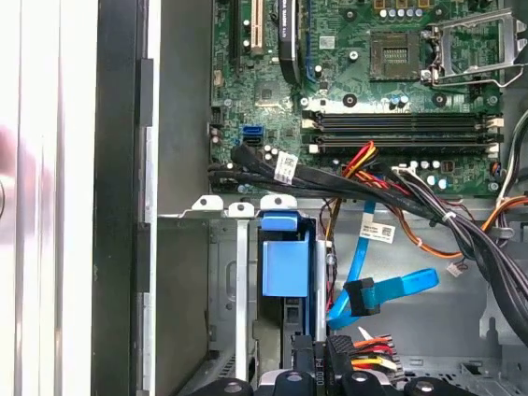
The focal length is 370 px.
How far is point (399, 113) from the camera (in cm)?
30.4
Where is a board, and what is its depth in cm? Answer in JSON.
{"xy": [341, 21], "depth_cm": 31.9}
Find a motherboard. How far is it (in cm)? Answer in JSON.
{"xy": [327, 68], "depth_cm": 31.8}
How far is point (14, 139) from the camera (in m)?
0.356
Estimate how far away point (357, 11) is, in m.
0.318
